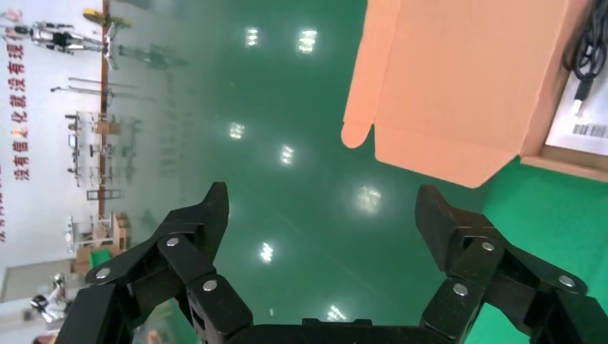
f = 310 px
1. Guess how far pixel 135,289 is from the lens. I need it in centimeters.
9.7 cm.
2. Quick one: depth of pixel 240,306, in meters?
Looks like 0.081 m.
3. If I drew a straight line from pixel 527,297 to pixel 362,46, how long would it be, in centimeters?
It's about 40.3 cm.
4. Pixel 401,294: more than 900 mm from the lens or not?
nope
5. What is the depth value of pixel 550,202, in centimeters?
It's about 32.2 cm away.
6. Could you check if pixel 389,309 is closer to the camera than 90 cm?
yep
